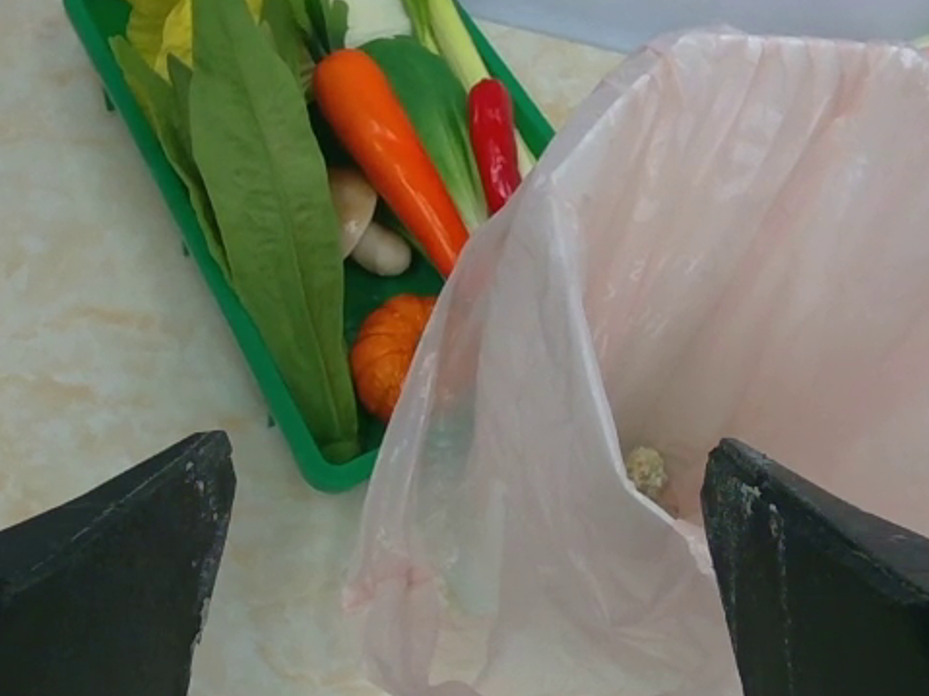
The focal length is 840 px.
| left/right shift for the carrot at pixel <357, 99> (inches; use signs: + is right) | -2 |
| end effector approach distance the carrot at pixel <357, 99> (inches) | 13 |
